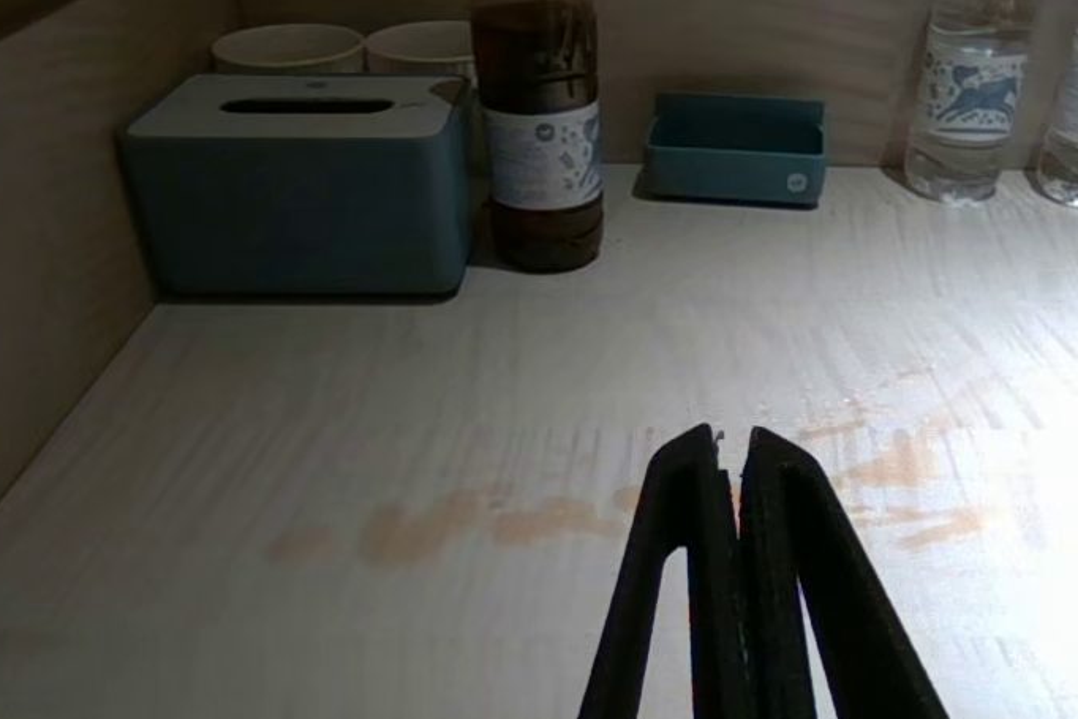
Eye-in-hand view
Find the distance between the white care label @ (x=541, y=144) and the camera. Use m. 0.53
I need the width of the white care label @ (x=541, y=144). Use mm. 56
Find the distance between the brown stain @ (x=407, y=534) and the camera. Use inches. 16
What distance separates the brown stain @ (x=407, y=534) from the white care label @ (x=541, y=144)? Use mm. 238
